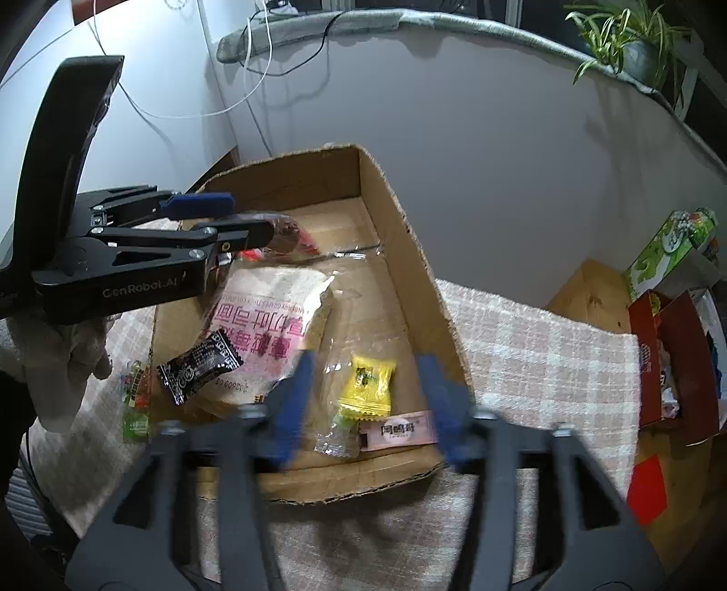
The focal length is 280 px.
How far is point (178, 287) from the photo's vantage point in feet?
0.308

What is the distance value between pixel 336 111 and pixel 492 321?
503 millimetres

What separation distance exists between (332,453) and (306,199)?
226mm

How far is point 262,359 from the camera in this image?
14.5 cm

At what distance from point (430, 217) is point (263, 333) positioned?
548 millimetres

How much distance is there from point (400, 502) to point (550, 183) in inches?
22.15

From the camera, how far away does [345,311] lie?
0.205 meters

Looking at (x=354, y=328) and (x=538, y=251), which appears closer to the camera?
(x=354, y=328)

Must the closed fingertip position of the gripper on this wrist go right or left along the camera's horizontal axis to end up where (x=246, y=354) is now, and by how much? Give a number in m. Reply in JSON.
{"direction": "left", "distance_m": 0.069}

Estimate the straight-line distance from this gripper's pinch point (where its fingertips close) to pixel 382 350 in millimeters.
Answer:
57

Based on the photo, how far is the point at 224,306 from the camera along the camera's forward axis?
0.161 m

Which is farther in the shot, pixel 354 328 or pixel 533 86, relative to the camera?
pixel 533 86

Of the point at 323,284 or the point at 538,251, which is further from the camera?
the point at 538,251

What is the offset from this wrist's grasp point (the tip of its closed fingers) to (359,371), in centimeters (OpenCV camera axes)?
(-0.5, 1.4, 3.2)

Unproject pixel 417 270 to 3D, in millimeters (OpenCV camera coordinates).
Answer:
(30, -10, 162)

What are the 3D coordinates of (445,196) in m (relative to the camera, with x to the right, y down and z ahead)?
(0.172, -0.194, 0.561)

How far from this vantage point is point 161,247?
9.8 centimetres

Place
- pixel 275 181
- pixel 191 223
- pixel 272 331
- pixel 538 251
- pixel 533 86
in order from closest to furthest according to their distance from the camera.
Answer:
pixel 272 331, pixel 191 223, pixel 275 181, pixel 533 86, pixel 538 251

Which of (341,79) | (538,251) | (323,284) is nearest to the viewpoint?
(323,284)

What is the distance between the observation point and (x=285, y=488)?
109 mm

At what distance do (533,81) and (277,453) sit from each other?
21.02 inches

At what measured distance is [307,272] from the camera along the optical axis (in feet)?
0.612

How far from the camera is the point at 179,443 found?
60 millimetres

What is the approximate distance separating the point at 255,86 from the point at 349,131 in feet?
0.829

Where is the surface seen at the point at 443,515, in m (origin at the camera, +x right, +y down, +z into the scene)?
(0.049, 0.141, 0.125)

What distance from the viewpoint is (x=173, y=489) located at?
43 millimetres

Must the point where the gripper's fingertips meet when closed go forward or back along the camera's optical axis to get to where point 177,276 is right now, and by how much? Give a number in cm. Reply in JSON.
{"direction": "back", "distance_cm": 3.8}
